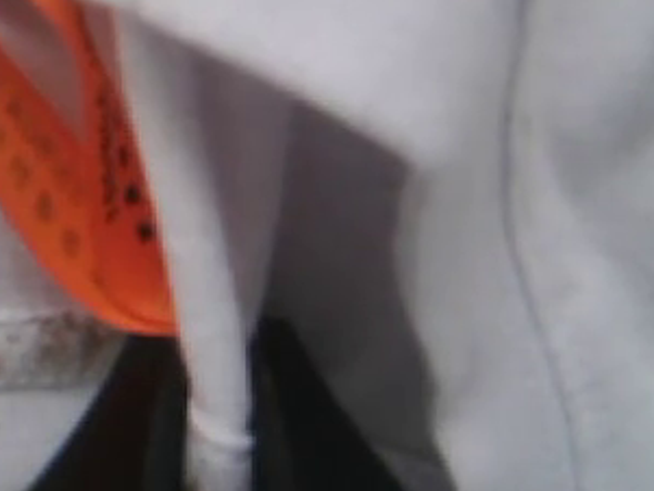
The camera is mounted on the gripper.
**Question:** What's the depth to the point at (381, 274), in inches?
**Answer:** ~4.8 inches

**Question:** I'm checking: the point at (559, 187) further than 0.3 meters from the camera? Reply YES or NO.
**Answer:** NO

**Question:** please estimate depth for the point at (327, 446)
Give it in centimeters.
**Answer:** ~9.1 centimeters

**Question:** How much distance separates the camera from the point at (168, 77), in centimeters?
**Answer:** ~9.2 centimeters

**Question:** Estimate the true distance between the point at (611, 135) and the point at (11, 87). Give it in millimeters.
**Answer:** ~67 millimeters

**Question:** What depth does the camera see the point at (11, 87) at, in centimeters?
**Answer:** ~10.5 centimeters

